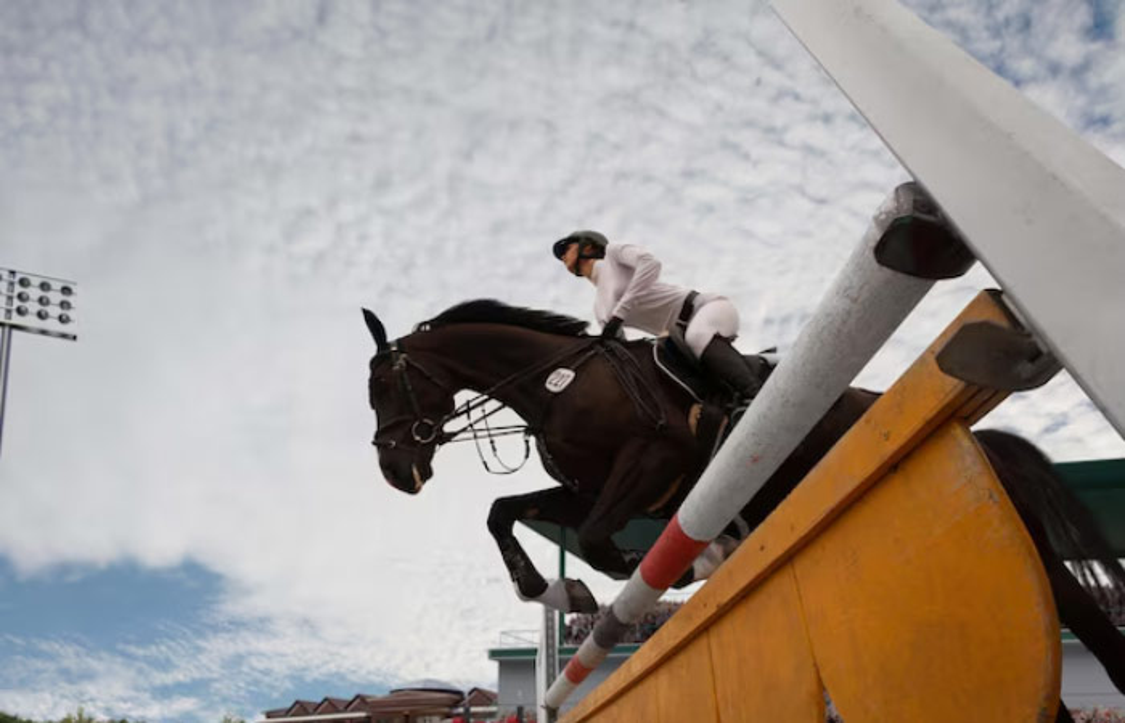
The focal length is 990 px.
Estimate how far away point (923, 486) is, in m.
1.603
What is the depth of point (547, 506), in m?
3.738
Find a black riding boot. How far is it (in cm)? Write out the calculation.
Pixel: (730, 368)
Edge pixels: (707, 344), (756, 396)
Size in the image = √((756 − 707)² + (396 − 344)²) = 71 px
Physical size ≈ 23.5 cm
Depth = focal length × physical size ÷ size in the image = 990 × 23.5 ÷ 71 = 327.7 cm
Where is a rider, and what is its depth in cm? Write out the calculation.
Pixel: (656, 304)
Edge pixels: (558, 240), (759, 383)
Size in the image = √((759 − 558)² + (383 − 240)²) = 247 px
Physical size ≈ 89.8 cm
Depth = focal length × physical size ÷ size in the image = 990 × 89.8 ÷ 247 = 359.9 cm
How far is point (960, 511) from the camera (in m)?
1.550
